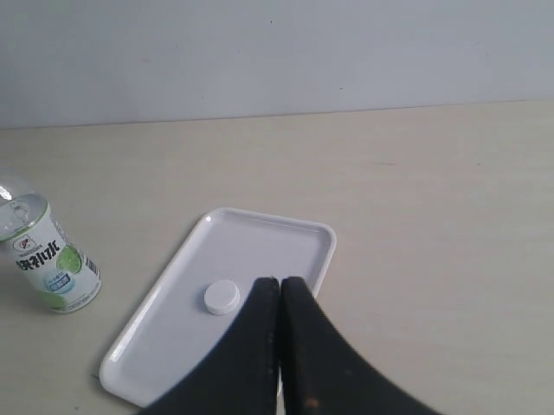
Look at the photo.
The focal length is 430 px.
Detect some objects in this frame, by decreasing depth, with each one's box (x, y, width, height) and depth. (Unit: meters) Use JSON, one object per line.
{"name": "clear plastic bottle", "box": [0, 169, 101, 144], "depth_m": 0.498}
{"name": "white bottle cap", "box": [204, 280, 36, 36], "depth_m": 0.485}
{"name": "white tray", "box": [100, 208, 237, 198], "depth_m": 0.480}

